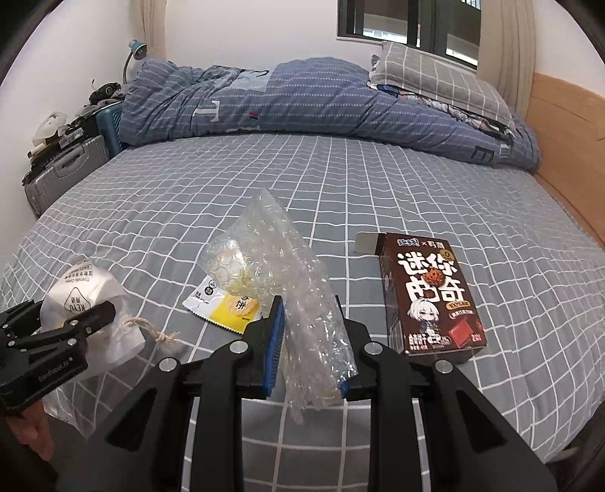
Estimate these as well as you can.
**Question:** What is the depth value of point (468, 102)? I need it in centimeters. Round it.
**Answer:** 62 centimetres

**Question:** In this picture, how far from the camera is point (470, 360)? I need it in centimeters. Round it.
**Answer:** 18 centimetres

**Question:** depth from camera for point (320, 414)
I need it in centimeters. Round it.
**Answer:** 15 centimetres

